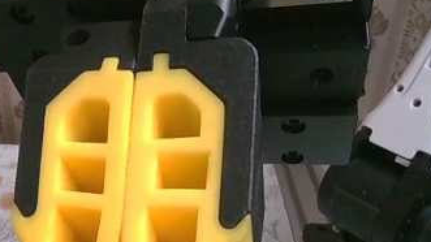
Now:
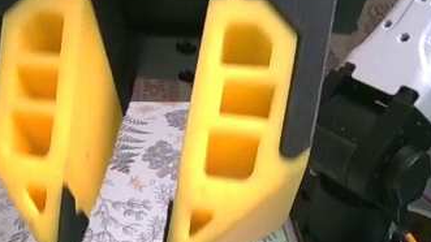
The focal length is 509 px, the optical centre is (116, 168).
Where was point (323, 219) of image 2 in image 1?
out of view
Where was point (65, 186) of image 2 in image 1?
moved
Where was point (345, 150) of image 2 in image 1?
[368, 206]
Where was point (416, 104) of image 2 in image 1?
out of view
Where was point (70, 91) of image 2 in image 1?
moved
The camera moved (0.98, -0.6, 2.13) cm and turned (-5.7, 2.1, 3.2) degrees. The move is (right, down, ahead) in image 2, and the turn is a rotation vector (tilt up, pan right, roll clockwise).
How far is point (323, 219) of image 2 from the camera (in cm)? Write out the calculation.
Match in image 1: out of view, so can't triangulate
Depth by eye: about 39.5 cm
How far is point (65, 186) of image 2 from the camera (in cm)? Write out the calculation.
Match in image 1: it moved, so can't triangulate
Depth by eye: about 11.3 cm
